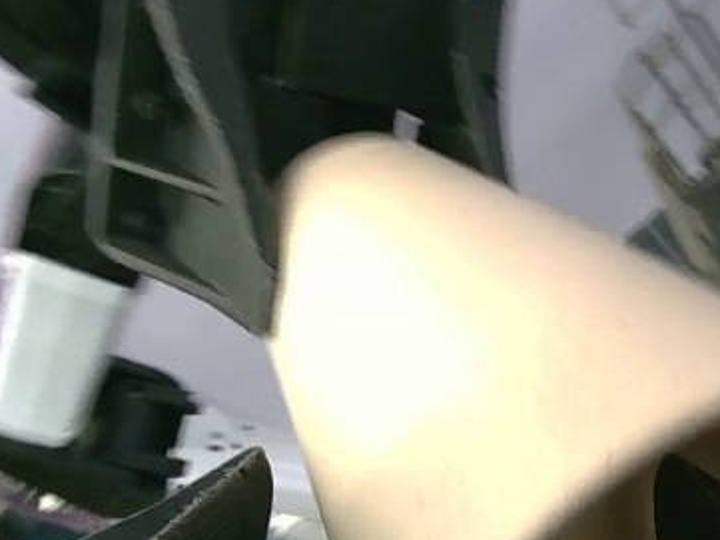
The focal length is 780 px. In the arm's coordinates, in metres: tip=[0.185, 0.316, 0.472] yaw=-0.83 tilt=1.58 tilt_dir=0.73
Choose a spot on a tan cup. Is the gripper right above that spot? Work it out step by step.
Tan cup: pixel (493, 369)
Going straight down, the gripper lands at: (461, 468)
Gap right in the picture ≈ 0.033 m
Gap up in the picture ≈ -0.017 m, after correcting for the viewing angle (in raw pixels, the point is above the landing spot)
Picture right, in the arm's axes = (cos(yaw), sin(yaw)) = (cos(-0.83), sin(-0.83)) = (0.675, -0.738)
Picture up, in the arm's axes = (-sin(yaw), cos(yaw)) = (0.738, 0.675)
Move = gap right × picture right + gap up × picture up = 0.033 × (0.675, -0.738) + (-0.017) × (0.738, 0.675) = (0.010, -0.036) m
New position = tip + move = (0.185, 0.316) + (0.010, -0.036) = (0.195, 0.280) m
Length of the move = √(0.010² + (-0.036)²) = 0.037 m
Lined up (within 0.02 m)? 0.037 ≥ 0.02, so no
